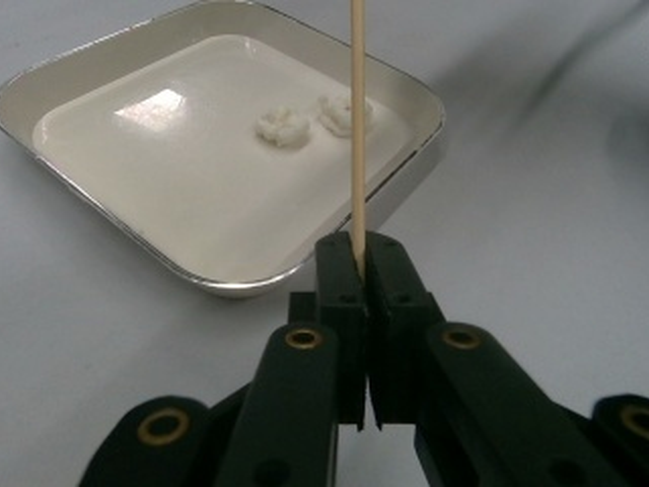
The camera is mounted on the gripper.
<question>Say whether the shallow white tray at pixel (9, 104) sits closer to the lens than the point at (236, 108) does. True or false?</question>
<answer>True.</answer>
<question>Say whether the point at (159, 254) sits closer to the lens than the point at (256, 149) does. True or false?</question>
<answer>True.</answer>
<question>Say whether the point at (234, 254) sits closer to the lens than the point at (55, 100) does. True or false?</question>
<answer>True.</answer>
<question>Say whether the point at (222, 88) sits closer to the lens than the point at (499, 264) does. True or false?</question>
<answer>False.</answer>
